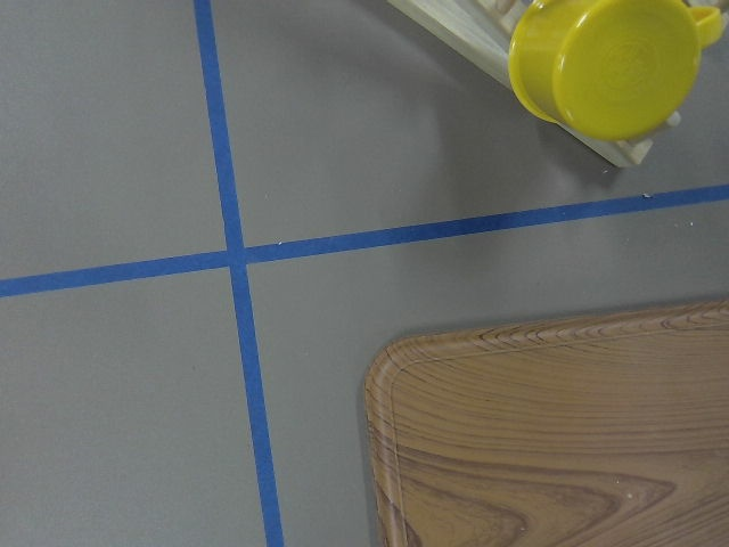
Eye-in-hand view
The depth of point 333,256 is 0.322 meters.
A straight line from point 531,32 to point 726,198 would be 0.183 meters long.
The depth of point 726,198 is 0.348 meters.
From the viewpoint of this photo, point 90,515 is 0.304 meters away.
The camera is separated from point 223,507 by 0.311 meters.
